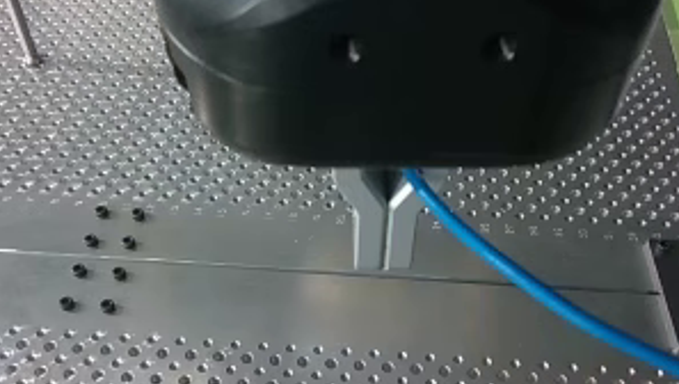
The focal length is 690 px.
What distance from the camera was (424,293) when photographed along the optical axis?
52.9 centimetres

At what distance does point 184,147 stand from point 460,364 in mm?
313

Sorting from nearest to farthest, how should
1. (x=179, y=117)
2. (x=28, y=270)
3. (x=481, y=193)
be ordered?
(x=28, y=270) → (x=481, y=193) → (x=179, y=117)

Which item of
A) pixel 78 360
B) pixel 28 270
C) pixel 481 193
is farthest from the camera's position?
pixel 481 193

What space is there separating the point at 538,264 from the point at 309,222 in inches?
7.34

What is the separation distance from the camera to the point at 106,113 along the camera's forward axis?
2.158 feet

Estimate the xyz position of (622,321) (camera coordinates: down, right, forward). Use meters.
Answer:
(0.096, 0.211, 0.517)

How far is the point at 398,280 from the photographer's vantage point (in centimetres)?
53.7

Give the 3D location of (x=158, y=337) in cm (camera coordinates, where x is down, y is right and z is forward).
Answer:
(10.5, -13.0, 49.8)

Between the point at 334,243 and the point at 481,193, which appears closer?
the point at 334,243

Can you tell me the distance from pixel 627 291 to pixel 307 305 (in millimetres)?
246

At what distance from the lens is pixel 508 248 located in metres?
0.562

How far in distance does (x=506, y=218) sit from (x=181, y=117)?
12.28 inches

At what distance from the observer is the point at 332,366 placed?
0.488 metres

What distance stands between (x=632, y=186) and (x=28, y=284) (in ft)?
1.656

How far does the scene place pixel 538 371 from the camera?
0.487 metres

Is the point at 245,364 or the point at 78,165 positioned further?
the point at 78,165

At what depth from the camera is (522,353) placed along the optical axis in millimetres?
497

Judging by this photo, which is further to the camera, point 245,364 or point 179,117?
point 179,117

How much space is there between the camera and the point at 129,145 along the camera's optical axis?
63.0 cm

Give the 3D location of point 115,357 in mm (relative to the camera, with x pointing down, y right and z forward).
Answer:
(117, -158, 485)

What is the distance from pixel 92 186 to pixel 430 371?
0.325 meters

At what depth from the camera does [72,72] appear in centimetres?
69.9
